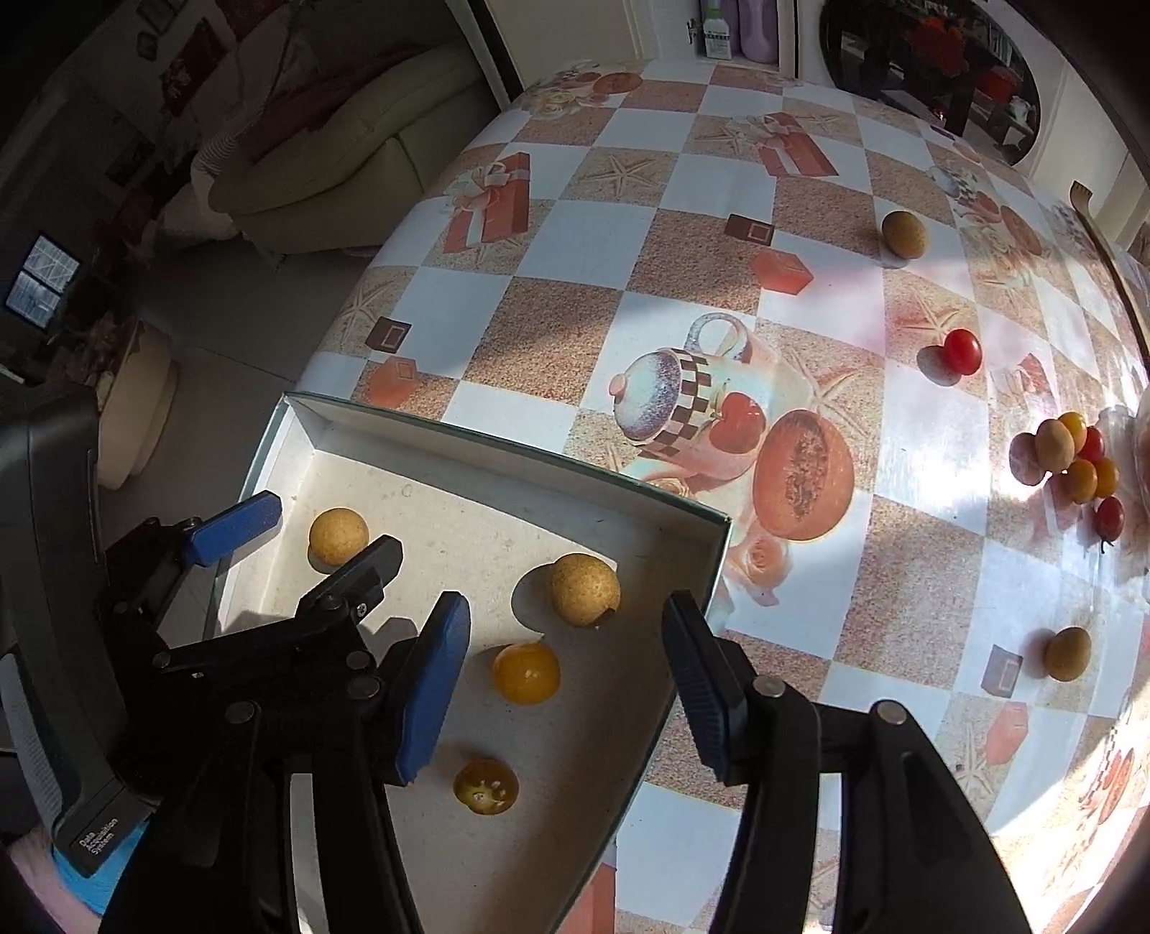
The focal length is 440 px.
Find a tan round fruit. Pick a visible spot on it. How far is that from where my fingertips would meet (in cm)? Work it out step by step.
Where the fingertips would meet: at (567, 612), depth ~ 12.9 cm
Tan round fruit: at (584, 585), depth ~ 13.9 cm
Ahead = object depth - fingertip depth = 13.9 - 12.9 = 1.0 cm
Right of the fingertips ~ 0.6 cm
Down from the fingertips ~ -0.6 cm
Total distance = sqrt(ahead**2 + right**2 + down**2) = sqrt(1.0**2 + 0.6**2 + (-0.6)**2) = 1.3 cm
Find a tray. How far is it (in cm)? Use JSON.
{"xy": [481, 514], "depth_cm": 17.9}
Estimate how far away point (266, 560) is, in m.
0.198
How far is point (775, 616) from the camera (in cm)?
14.3
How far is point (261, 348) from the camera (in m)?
1.182
